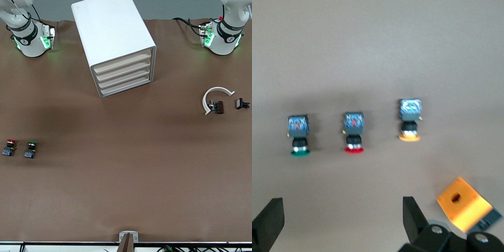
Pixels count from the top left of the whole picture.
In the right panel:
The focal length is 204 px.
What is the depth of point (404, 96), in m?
0.388
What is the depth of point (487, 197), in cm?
43.9
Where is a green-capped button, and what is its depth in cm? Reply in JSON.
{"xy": [299, 137], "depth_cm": 39.1}
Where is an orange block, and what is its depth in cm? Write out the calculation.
Position in the image: (464, 203)
Opposite edges: (453, 224), (481, 194)
Span in the image = sqrt((481 - 453)^2 + (224 - 194)^2) = 41 px
Actual span ≈ 7.3 cm
Distance = focal length * actual span / span in the image = 204 * 7.3 / 41 = 36.3 cm
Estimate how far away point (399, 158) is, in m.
0.419
